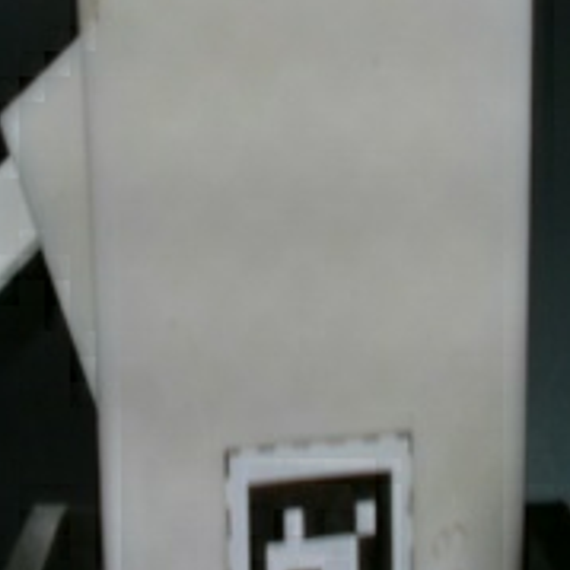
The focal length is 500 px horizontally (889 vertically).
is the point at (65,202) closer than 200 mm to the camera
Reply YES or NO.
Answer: YES.
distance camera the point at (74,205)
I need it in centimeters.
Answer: I'd estimate 10.2 cm.
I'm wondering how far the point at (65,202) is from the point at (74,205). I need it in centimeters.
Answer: Estimated: 0.2 cm.
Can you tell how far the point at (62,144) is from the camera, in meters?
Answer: It's 0.101 m away.
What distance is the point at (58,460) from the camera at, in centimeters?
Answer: Depth: 23.0 cm.
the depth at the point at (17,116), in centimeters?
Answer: Roughly 10.1 cm from the viewpoint.
